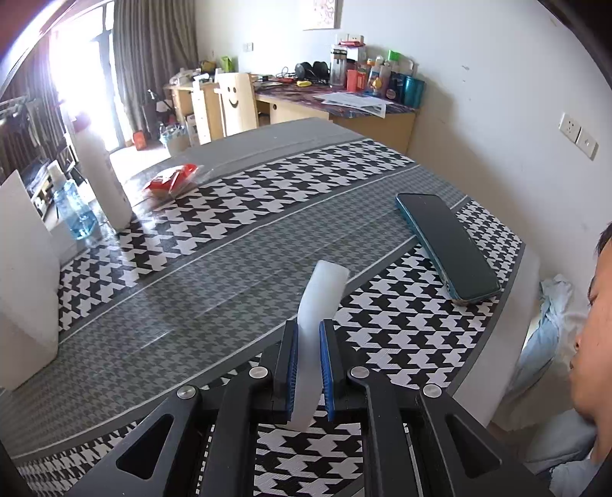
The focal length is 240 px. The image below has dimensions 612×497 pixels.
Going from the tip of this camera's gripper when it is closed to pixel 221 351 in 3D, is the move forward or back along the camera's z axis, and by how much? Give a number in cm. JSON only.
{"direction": "forward", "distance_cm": 3.1}

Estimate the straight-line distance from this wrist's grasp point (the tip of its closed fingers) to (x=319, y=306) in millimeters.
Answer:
14

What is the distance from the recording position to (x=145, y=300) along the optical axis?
182 millimetres

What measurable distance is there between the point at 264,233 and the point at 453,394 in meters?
0.232

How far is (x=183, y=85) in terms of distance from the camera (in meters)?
1.515

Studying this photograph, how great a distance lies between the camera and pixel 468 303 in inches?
7.69

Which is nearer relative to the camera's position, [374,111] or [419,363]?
[419,363]

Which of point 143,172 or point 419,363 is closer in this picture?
point 419,363

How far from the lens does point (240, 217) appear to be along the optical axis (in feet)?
0.833

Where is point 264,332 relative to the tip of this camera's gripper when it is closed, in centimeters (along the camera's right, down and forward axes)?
(-3.3, 1.6, 4.3)

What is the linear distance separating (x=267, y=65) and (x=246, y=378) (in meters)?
2.079

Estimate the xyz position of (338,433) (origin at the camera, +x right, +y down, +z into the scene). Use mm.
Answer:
(21, 112, 128)

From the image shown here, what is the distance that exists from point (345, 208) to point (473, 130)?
917mm

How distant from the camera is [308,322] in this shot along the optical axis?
0.124 m

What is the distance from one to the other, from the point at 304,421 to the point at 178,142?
8.515ft

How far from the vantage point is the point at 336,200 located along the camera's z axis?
281mm

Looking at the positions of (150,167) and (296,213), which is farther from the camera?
(150,167)

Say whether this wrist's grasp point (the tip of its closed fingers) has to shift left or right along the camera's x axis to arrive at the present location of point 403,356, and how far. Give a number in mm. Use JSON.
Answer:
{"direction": "right", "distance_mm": 75}

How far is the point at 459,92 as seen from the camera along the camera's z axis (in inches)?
24.43

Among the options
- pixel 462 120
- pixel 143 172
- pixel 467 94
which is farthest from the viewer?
pixel 462 120

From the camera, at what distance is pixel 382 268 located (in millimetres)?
218

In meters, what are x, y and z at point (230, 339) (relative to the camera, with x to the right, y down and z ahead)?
(-0.059, 0.056, 0.168)

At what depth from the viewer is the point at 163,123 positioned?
2016 mm

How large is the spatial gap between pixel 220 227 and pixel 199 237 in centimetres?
2.7

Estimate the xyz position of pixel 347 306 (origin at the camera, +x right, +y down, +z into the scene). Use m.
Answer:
(0.032, 0.033, 0.191)

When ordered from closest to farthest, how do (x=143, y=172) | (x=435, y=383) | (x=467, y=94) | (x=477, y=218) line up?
(x=435, y=383)
(x=477, y=218)
(x=143, y=172)
(x=467, y=94)

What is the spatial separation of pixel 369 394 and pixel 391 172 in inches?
13.96
